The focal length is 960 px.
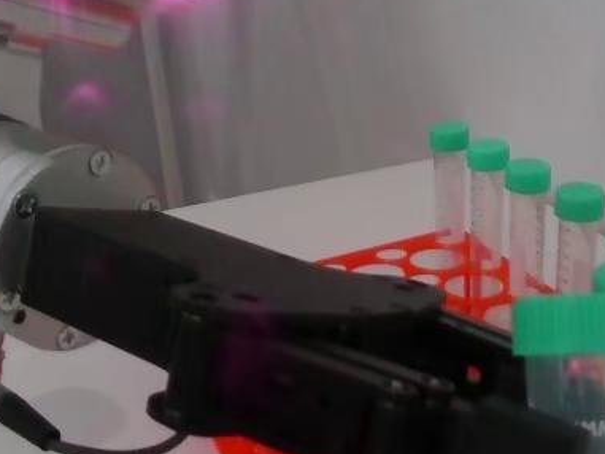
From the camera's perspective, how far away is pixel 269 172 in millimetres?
1190

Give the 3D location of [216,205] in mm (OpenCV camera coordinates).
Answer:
(-63, -16, 704)

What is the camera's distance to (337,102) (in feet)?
3.146

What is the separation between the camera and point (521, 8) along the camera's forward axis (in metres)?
0.651

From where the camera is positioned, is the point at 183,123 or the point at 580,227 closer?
the point at 580,227

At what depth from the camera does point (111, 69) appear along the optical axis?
4.912ft

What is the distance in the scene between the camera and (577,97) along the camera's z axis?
2.039ft

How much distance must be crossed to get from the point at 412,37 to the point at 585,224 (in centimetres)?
42.6

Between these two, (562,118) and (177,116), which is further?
(177,116)

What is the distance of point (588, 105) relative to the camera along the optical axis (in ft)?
2.013

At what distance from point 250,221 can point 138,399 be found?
200mm

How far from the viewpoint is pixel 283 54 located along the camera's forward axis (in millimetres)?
1059

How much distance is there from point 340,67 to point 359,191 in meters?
0.261

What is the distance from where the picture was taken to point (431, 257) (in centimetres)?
51.2

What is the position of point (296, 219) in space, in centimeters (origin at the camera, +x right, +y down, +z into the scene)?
(-0.4, -0.5, 66.6)

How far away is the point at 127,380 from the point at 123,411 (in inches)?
1.12

